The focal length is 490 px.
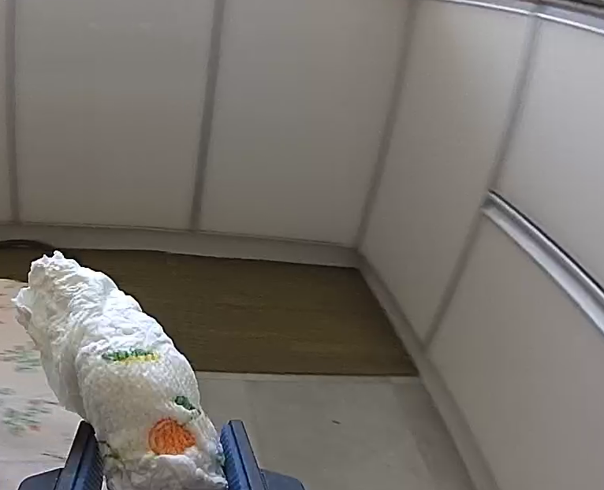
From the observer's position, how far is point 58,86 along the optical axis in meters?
0.833

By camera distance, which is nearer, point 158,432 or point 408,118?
point 158,432

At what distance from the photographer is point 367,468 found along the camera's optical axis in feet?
2.345

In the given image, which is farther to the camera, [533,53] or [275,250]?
[275,250]

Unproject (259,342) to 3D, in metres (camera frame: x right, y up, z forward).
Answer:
(-0.079, -0.186, 0.921)

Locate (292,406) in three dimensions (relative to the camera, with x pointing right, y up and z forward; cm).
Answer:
(-0.9, -27.0, 79.2)

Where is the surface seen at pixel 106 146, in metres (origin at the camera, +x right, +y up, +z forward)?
(-0.385, 0.210, 0.925)

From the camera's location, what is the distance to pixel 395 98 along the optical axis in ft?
3.419

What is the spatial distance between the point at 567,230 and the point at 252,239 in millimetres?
728

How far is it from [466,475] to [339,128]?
72.7cm

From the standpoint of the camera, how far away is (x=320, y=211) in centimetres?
113.4

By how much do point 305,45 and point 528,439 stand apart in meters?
0.798

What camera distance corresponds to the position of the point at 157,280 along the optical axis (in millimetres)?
1013

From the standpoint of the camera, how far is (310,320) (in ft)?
3.368

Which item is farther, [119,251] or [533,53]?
[119,251]

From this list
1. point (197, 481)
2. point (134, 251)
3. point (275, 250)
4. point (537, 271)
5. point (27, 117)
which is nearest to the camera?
point (197, 481)

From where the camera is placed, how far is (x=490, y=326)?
28.31 inches

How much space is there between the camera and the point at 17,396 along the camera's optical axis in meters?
0.342

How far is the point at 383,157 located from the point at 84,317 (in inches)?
41.29

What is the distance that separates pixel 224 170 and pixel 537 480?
822 mm

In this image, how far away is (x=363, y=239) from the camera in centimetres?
118.6

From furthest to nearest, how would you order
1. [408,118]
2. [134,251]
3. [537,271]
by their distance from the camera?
[134,251], [408,118], [537,271]
